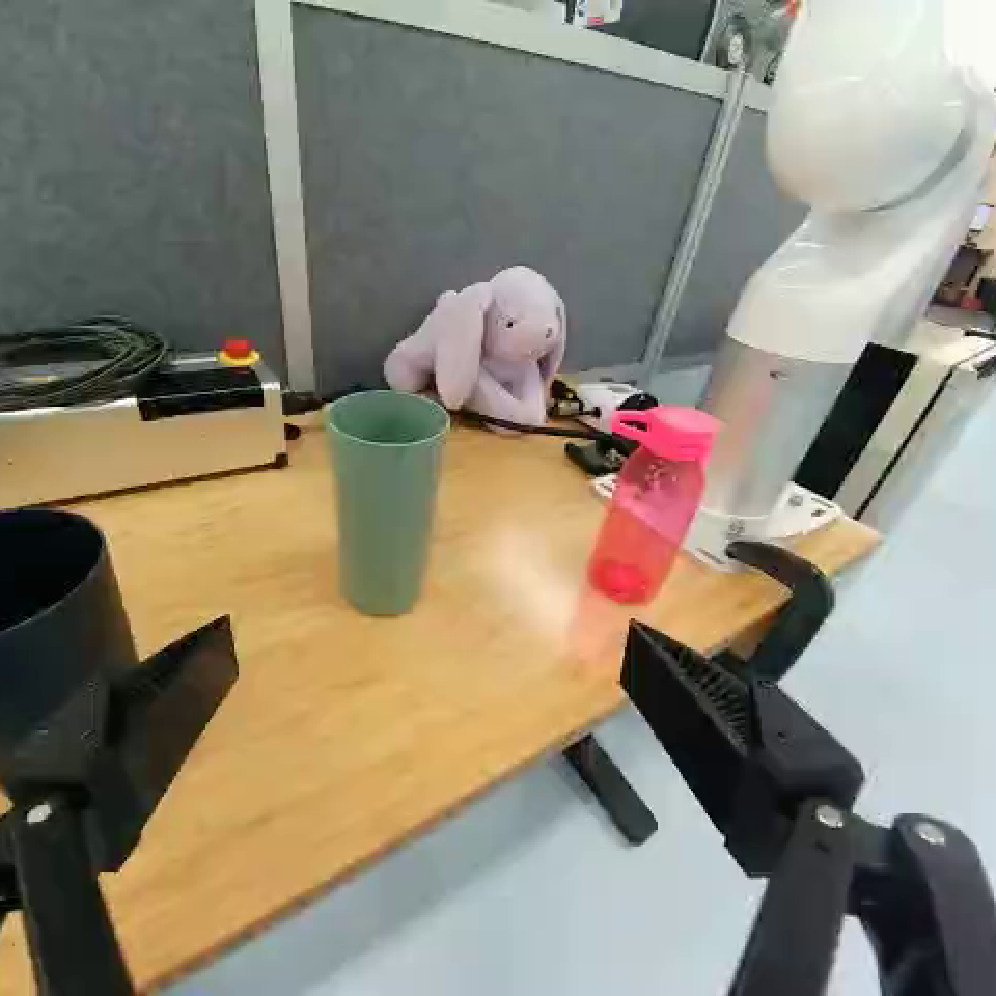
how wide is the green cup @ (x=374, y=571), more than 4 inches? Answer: no
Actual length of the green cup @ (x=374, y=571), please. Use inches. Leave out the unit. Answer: 6.9
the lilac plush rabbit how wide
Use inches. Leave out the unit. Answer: 8.1
